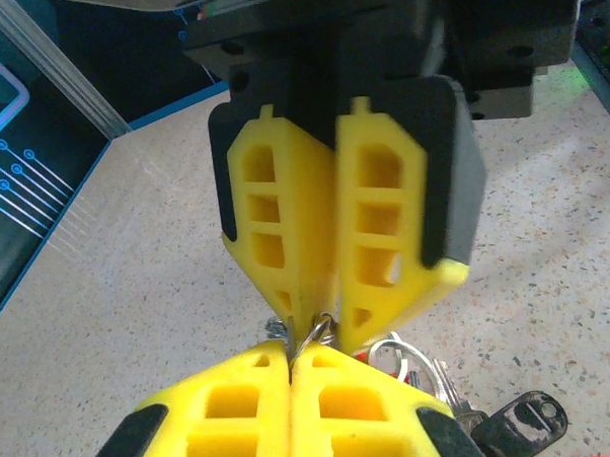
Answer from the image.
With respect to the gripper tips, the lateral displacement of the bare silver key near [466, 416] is 9.0 cm to the right.
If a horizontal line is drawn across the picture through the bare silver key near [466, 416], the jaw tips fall above it.
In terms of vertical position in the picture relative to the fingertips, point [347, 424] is further down.
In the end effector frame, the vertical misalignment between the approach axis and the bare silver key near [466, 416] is 10.7 cm down.
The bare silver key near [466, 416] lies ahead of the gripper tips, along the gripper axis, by 6.6 cm.
